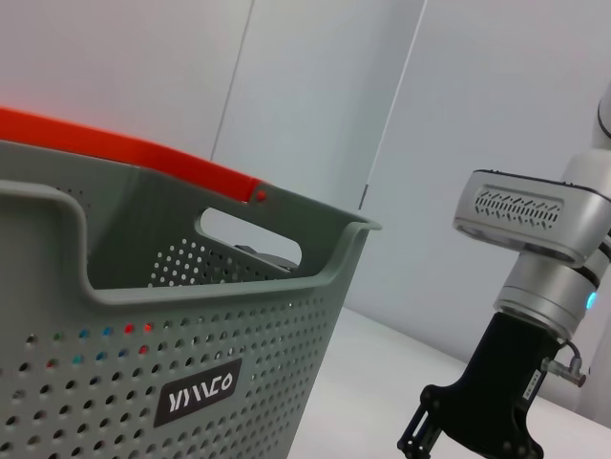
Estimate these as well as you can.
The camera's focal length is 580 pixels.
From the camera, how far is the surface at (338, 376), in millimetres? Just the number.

656

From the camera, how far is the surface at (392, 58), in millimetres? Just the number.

875

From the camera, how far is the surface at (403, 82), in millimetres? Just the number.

925

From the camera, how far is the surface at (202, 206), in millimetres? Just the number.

516

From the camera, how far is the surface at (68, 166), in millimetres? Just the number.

472

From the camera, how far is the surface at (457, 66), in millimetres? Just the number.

887

